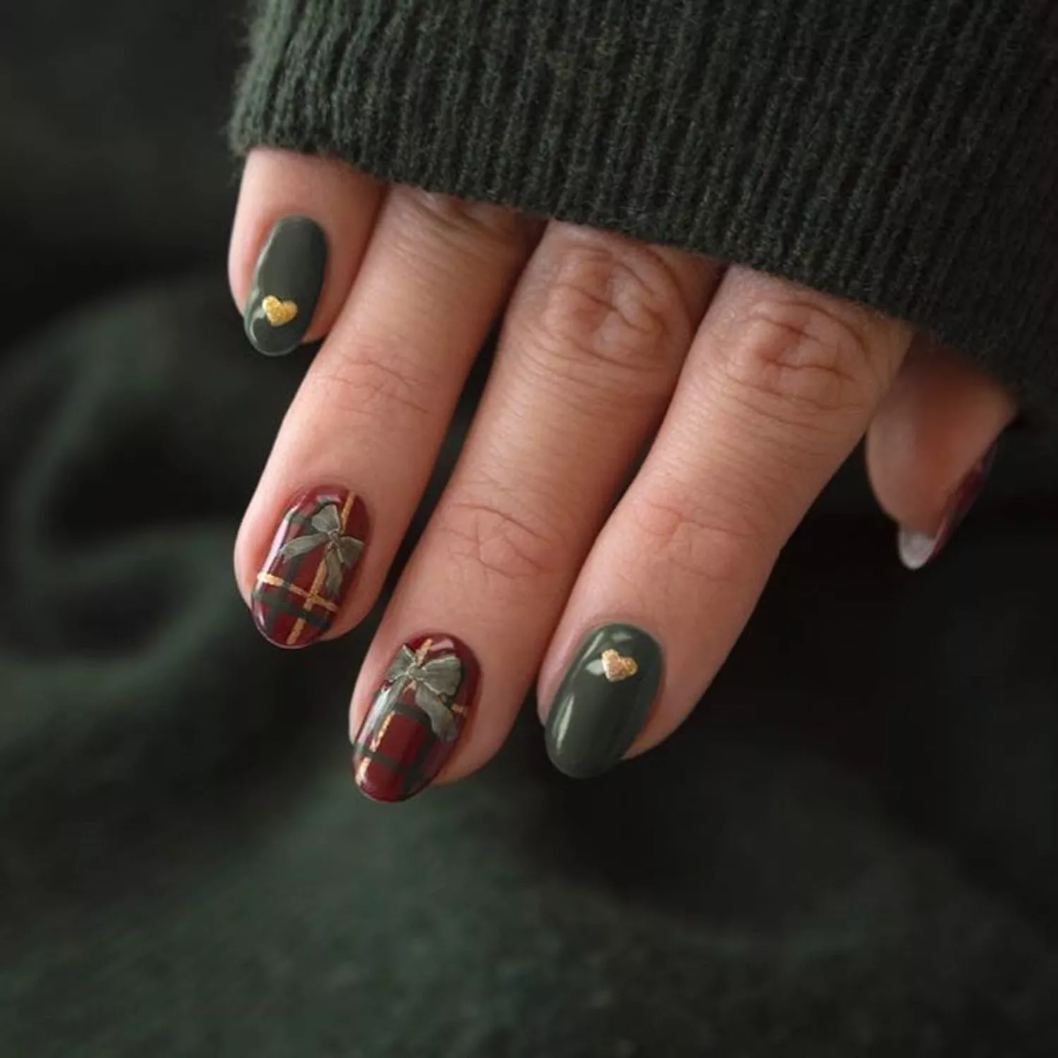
Give me the range from the camera to the manicured nail at [416, 716]. Measure in mm. 175 millimeters
Guess how far the matte green nail at [603, 700] is from the lens. Measure in mm. 174 millimeters
ok so the surface at [698, 171] and the surface at [870, 536], which one is further away from the camera in this shot the surface at [870, 536]
At what distance from the camera does the surface at [956, 739] appear? Measure in mm. 219 millimeters
Let me check the distance from the surface at [264, 707] to the matte green nail at [603, 700]. Measure in mm. 53 millimeters
